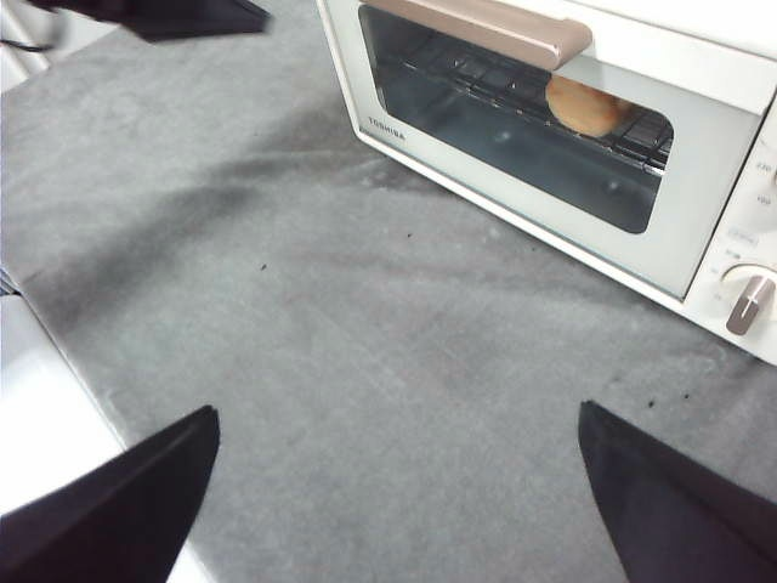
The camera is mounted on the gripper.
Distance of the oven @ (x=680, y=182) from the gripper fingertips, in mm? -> 224mm.
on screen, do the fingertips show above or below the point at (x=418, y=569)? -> Above.
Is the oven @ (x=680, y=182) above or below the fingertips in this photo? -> Above.
